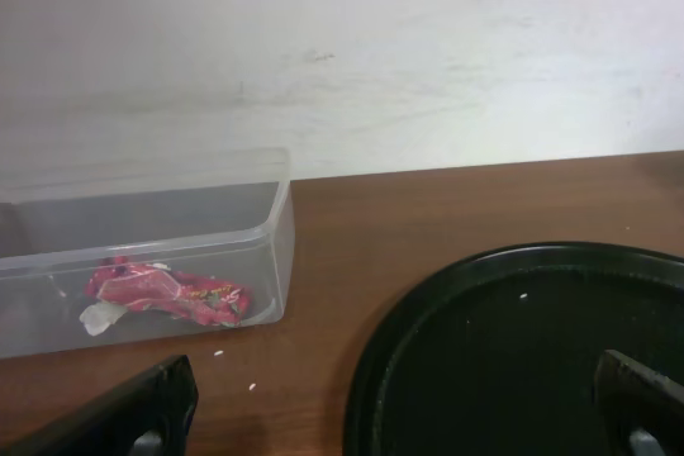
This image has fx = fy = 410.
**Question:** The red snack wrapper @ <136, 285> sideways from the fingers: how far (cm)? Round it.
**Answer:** Left by 19 cm.

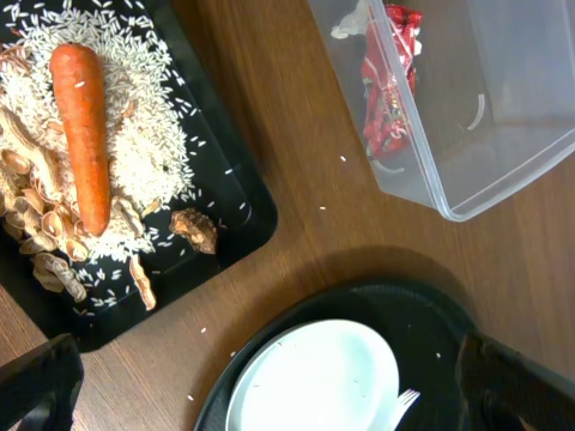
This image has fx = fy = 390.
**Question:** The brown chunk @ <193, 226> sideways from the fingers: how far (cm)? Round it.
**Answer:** Left by 6 cm.

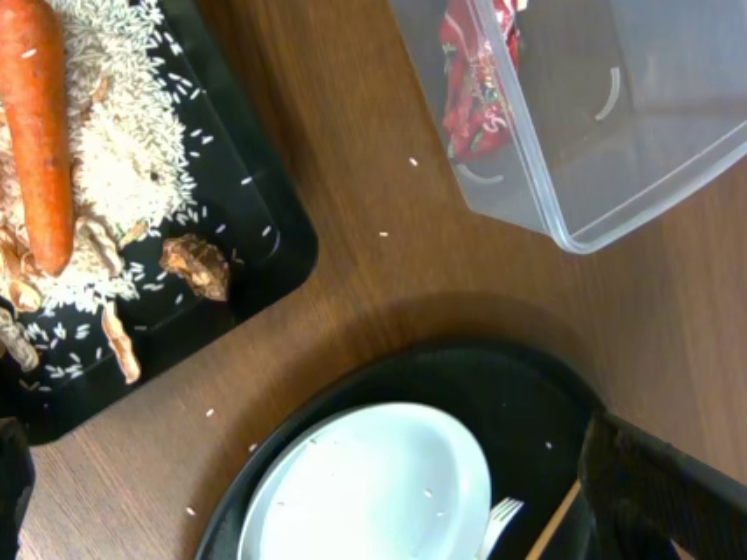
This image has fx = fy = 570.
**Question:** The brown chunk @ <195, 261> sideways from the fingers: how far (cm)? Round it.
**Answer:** Left by 6 cm.

